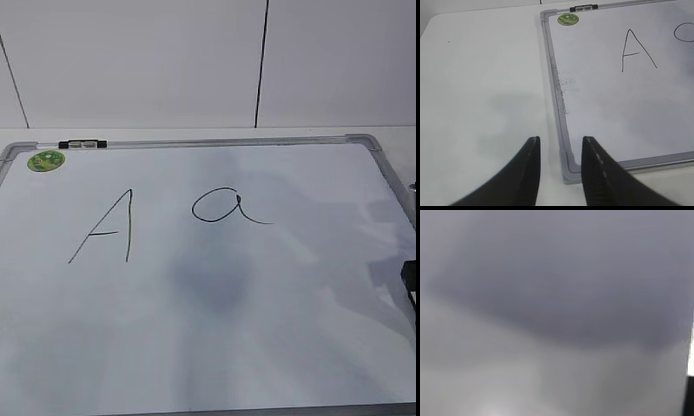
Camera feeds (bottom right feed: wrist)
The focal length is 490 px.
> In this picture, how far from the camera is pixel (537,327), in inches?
About 3.7 inches
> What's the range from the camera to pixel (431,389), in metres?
About 0.097 metres
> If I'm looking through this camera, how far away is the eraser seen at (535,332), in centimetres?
About 9.4 centimetres
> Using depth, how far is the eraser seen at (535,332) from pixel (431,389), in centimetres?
About 2.4 centimetres
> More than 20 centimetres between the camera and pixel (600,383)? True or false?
False
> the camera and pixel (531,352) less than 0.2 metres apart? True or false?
True
